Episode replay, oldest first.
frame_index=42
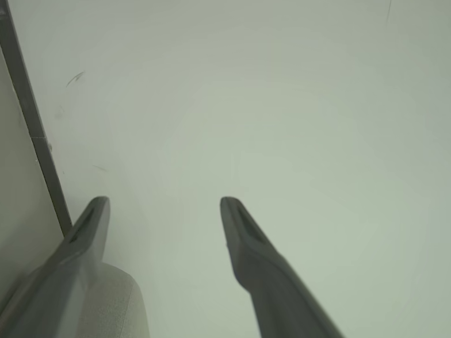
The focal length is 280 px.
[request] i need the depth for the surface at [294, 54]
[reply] 68.5 centimetres
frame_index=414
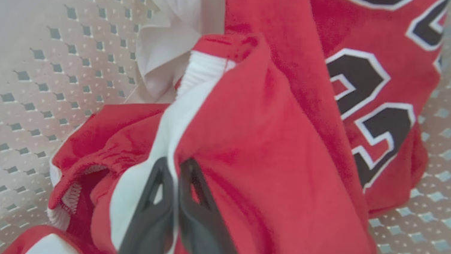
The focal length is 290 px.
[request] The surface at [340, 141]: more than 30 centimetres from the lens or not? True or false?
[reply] false
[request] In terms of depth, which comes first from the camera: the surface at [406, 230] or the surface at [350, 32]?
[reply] the surface at [350, 32]
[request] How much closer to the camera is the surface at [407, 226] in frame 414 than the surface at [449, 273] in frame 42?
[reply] 88.3 centimetres
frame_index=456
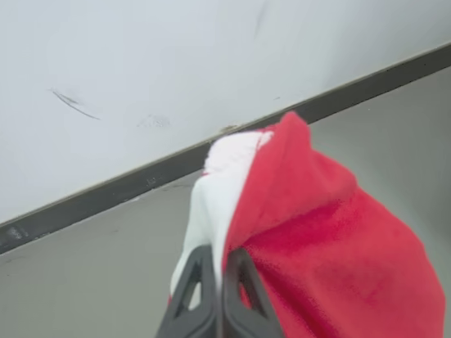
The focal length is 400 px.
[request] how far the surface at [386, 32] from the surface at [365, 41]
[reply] 3.9 centimetres
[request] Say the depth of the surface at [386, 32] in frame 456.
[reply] 65.4 centimetres
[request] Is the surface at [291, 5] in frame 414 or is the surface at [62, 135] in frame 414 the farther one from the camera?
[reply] the surface at [62, 135] in frame 414
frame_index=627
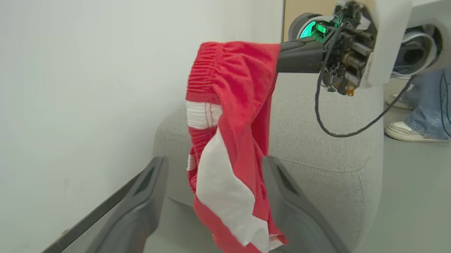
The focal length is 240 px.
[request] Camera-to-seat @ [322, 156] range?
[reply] 47.8 centimetres
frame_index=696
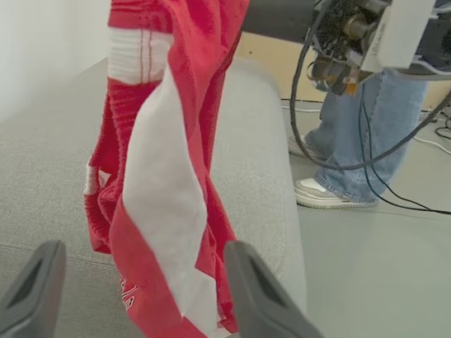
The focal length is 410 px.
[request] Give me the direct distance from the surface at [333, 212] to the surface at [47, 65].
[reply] 101.6 centimetres
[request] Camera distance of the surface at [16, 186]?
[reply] 48.3 centimetres
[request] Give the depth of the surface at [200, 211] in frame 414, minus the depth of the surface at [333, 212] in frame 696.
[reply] -114.5 centimetres
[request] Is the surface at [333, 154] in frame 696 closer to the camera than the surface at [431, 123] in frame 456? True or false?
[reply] false
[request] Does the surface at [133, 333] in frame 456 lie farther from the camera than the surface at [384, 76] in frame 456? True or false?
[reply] false
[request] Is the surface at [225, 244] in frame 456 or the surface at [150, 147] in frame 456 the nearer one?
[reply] the surface at [225, 244] in frame 456
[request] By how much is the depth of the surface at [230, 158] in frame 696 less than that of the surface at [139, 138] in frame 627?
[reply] 30.4 centimetres
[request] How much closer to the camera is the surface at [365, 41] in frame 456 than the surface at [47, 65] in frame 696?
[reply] 63.7 centimetres
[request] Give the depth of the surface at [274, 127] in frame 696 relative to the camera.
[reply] 81.9 centimetres
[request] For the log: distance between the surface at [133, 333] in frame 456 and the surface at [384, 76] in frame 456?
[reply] 58.2 centimetres
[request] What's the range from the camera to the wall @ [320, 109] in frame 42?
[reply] 75.5 centimetres
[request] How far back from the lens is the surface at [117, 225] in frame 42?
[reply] 91.6 centimetres
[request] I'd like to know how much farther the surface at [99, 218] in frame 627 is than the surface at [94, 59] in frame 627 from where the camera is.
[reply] 10.7 centimetres
